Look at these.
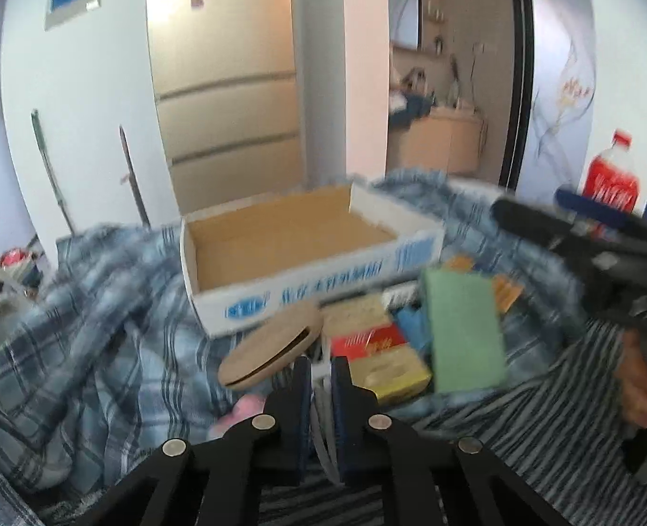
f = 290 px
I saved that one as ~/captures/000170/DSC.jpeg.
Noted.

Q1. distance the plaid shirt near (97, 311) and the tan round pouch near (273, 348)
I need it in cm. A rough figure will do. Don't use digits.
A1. twenty centimetres

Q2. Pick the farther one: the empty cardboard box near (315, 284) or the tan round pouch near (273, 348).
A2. the empty cardboard box

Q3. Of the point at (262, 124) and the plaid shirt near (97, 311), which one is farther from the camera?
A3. the point at (262, 124)

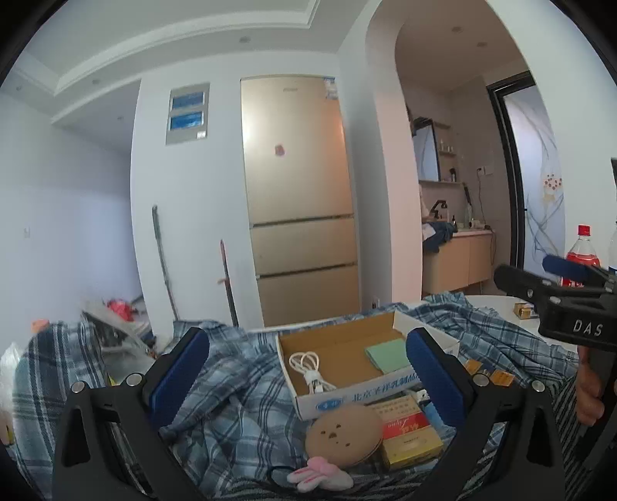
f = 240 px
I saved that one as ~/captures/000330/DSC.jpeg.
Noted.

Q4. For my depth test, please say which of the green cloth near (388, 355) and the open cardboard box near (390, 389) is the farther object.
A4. the green cloth

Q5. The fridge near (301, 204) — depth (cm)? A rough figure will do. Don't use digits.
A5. one hundred twelve centimetres

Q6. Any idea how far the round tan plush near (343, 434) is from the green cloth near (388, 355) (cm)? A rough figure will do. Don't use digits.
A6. eighteen centimetres

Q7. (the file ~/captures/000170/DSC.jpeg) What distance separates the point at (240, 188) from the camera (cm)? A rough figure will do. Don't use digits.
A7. one hundred eight centimetres

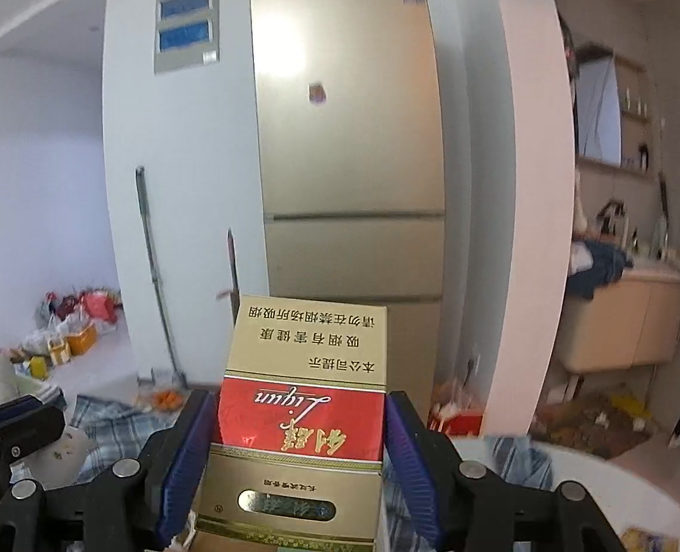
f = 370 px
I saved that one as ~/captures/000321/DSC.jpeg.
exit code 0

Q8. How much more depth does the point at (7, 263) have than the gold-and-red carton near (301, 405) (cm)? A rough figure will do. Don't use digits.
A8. one hundred eighty centimetres

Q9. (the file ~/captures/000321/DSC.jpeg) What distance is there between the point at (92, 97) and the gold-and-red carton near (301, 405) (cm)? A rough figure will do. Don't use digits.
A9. three hundred eighty-eight centimetres

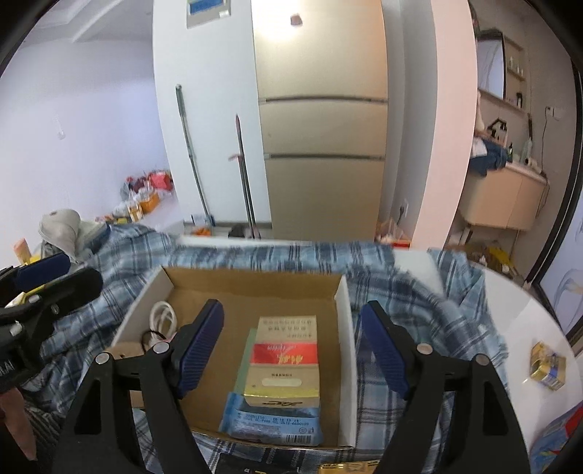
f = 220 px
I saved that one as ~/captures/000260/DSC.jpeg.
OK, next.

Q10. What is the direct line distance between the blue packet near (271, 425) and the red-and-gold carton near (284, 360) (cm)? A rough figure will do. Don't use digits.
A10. six centimetres

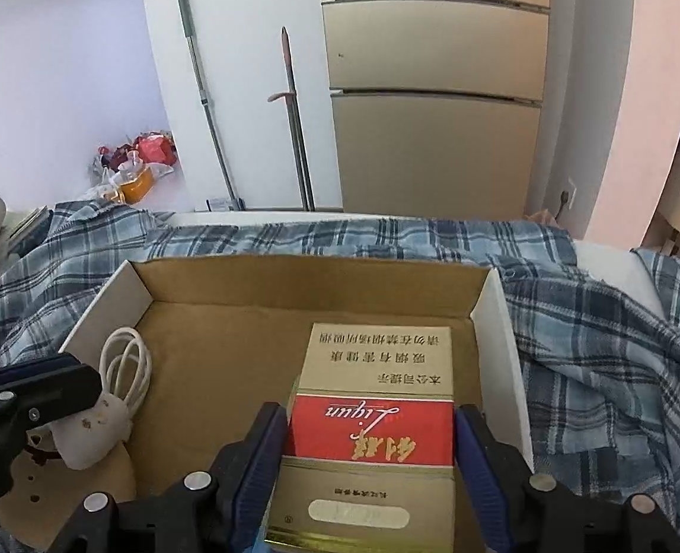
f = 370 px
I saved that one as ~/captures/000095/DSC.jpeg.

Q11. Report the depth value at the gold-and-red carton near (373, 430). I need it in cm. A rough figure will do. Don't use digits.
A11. eleven centimetres

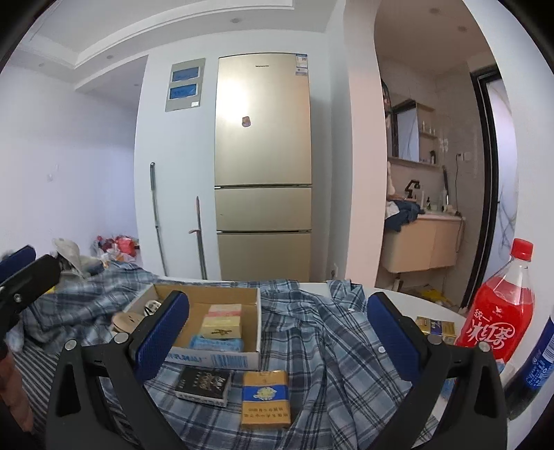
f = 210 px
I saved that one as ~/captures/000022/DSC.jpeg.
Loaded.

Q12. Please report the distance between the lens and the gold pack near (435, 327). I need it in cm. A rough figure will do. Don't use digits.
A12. twenty-seven centimetres

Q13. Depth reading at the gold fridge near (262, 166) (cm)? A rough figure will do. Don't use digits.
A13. one hundred eight centimetres

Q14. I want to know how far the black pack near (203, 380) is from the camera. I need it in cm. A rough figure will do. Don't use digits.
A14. twenty centimetres

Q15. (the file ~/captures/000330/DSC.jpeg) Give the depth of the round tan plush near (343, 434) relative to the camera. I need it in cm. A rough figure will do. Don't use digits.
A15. nineteen centimetres

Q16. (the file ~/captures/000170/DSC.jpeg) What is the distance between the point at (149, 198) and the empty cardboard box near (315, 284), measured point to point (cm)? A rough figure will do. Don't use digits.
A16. one hundred fifty-one centimetres

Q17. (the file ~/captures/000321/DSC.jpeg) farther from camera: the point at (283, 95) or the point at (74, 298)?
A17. the point at (74, 298)

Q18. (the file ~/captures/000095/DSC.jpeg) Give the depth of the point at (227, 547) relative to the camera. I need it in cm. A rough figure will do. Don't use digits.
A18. six centimetres

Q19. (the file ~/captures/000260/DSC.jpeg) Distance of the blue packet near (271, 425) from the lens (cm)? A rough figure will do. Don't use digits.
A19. thirteen centimetres

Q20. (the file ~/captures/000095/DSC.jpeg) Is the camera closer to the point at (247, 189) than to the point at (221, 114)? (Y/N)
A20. N

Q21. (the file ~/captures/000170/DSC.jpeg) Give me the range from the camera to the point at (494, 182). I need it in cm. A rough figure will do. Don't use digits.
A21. one hundred eighty-one centimetres

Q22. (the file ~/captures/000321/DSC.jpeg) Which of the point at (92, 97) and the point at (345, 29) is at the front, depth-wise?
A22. the point at (345, 29)

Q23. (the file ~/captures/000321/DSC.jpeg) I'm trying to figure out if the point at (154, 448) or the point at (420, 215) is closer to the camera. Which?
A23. the point at (154, 448)

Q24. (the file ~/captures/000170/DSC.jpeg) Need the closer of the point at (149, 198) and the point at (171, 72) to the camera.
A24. the point at (171, 72)

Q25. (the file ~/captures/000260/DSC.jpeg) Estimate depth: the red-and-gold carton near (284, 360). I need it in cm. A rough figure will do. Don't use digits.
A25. sixteen centimetres

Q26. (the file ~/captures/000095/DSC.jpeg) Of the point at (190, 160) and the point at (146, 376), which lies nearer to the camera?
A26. the point at (146, 376)

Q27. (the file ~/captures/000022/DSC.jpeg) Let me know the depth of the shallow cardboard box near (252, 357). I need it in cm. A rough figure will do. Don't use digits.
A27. twenty-four centimetres

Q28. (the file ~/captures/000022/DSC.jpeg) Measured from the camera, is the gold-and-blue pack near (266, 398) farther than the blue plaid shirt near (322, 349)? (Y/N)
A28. N

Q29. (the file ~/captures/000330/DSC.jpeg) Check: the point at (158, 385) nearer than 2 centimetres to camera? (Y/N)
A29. N

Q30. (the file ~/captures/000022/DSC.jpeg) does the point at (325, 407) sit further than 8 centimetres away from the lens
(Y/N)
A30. Y

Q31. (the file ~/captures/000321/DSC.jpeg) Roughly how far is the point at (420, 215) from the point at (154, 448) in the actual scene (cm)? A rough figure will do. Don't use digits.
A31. one hundred centimetres

